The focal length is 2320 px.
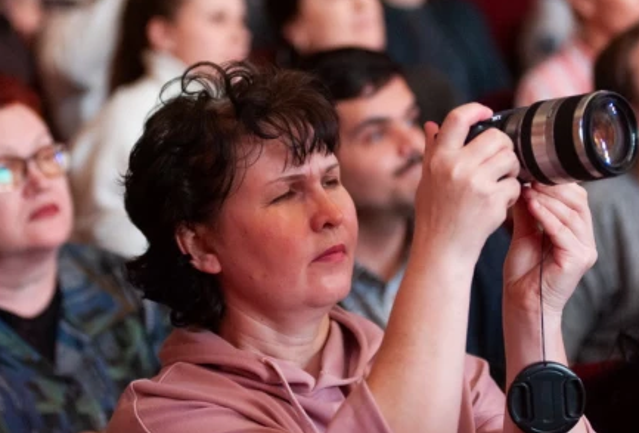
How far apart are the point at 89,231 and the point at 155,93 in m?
0.49

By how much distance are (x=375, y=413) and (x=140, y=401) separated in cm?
37

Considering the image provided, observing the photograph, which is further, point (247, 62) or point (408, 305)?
point (247, 62)

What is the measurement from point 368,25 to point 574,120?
12.0ft

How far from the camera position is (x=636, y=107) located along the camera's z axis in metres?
4.45

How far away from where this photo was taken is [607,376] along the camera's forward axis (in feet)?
9.42

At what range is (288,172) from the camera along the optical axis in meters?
2.37

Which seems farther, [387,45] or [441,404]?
[387,45]

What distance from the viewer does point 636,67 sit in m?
4.45

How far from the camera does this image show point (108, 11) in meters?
5.93

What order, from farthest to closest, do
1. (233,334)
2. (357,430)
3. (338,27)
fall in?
(338,27)
(233,334)
(357,430)

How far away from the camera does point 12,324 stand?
354 cm

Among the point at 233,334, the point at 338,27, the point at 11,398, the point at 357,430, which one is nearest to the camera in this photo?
the point at 357,430

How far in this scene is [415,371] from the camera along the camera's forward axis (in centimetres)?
207

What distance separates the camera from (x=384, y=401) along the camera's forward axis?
6.78 ft

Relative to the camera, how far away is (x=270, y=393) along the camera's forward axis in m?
2.39

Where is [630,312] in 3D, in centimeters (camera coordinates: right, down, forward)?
(54, 17, 406)

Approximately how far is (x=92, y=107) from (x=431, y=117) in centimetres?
203

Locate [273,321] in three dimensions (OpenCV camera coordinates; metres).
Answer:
(-0.05, 0.11, 2.45)

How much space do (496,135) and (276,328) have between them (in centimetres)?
46

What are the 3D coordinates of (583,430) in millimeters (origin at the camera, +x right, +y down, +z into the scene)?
(266, 215, 2336)

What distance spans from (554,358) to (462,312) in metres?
0.25

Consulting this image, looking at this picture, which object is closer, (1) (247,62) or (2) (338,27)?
(1) (247,62)
